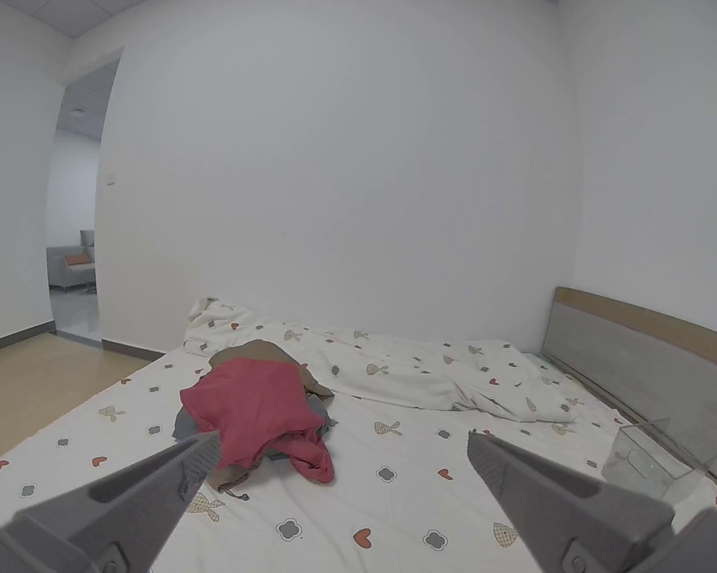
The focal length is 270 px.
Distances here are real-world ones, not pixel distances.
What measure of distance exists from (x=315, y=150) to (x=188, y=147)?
790 millimetres

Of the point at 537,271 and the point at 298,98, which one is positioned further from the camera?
the point at 537,271

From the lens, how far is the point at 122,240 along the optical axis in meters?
1.388

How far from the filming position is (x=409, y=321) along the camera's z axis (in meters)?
1.386

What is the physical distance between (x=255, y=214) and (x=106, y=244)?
3.969ft

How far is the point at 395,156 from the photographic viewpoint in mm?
1293

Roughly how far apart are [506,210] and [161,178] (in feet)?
6.606

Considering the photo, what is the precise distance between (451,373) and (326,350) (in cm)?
51.9

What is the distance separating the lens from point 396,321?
138.7cm

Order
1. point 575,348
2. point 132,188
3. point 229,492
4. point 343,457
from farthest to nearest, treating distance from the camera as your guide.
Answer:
point 132,188
point 575,348
point 343,457
point 229,492

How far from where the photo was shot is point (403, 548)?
34.5 cm

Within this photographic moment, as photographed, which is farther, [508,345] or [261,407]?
[508,345]

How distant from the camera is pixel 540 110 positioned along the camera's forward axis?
1246mm

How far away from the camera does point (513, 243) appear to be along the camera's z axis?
135.5 centimetres

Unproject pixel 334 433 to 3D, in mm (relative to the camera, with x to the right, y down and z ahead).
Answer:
(-64, 407, 672)

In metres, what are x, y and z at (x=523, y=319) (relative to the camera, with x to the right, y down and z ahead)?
(0.953, 0.177, 1.404)

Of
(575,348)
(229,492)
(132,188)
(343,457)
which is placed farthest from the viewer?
(132,188)

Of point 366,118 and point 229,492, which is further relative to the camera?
point 366,118

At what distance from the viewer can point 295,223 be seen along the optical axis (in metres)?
1.345

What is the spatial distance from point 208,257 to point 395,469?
1394 millimetres

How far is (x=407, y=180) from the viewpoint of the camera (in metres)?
1.310

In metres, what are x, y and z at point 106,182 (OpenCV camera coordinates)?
(-1.744, -0.771, 1.341)

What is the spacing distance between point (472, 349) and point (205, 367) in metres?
1.246
